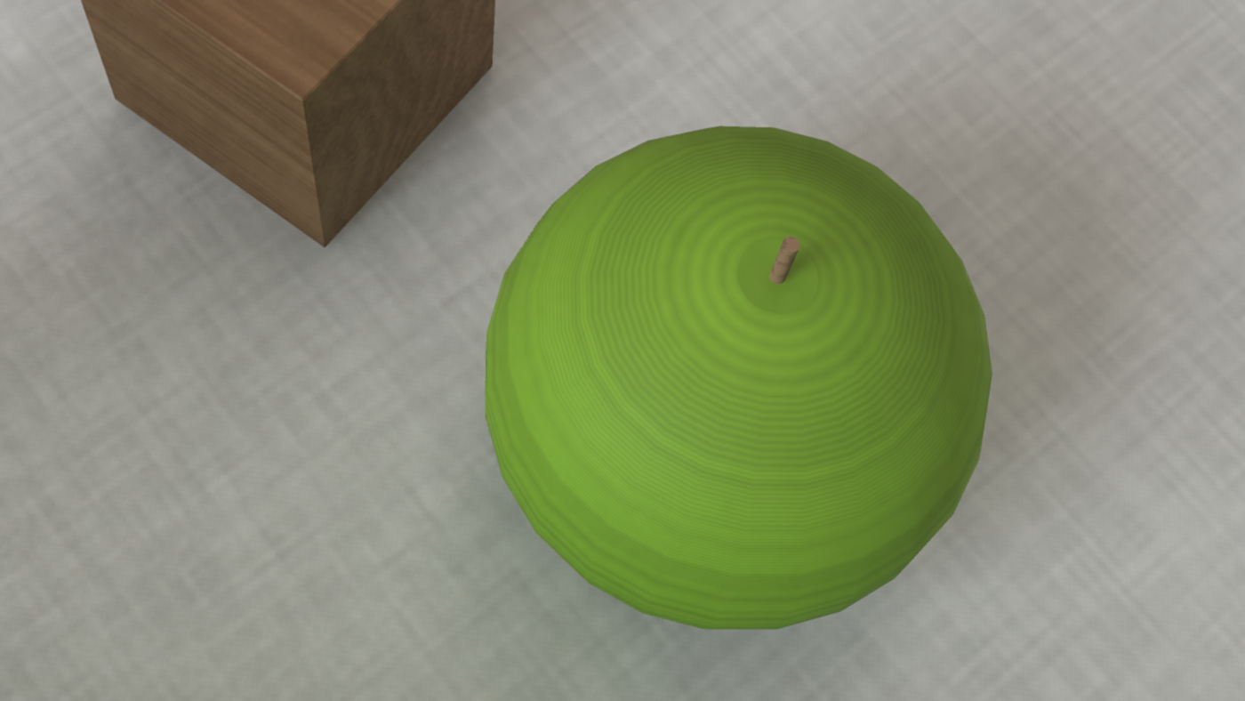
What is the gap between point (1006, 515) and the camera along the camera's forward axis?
0.310 m

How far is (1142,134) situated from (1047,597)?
10.7 cm

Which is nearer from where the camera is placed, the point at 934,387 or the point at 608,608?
the point at 934,387

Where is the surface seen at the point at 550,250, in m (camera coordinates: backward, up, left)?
(-0.252, 0.016, 0.011)

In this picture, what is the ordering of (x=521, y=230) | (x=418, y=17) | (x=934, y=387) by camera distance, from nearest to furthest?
1. (x=934, y=387)
2. (x=418, y=17)
3. (x=521, y=230)

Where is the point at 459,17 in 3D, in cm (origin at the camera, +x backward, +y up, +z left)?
(-30.6, 6.3, 3.1)

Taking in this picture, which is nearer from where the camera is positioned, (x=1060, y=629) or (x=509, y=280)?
(x=509, y=280)

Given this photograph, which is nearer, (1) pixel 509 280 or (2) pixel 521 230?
(1) pixel 509 280

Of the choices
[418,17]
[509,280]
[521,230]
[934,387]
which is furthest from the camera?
[521,230]

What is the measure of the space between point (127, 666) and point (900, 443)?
141 millimetres

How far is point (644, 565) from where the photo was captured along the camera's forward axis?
0.246 metres

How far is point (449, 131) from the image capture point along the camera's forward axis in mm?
331

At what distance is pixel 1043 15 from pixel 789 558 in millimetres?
171

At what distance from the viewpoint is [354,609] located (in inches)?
11.43

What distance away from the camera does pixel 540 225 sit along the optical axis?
0.263 meters

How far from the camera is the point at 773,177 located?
24.7 centimetres

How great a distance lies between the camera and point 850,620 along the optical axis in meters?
0.299

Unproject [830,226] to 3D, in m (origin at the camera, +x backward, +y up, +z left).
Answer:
(-0.244, 0.019, -0.031)

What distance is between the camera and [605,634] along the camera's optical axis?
29.3 centimetres

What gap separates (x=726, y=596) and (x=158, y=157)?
0.498 ft

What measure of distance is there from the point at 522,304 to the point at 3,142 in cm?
13.1

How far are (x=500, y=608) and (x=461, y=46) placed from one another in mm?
109

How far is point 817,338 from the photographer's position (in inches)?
9.27
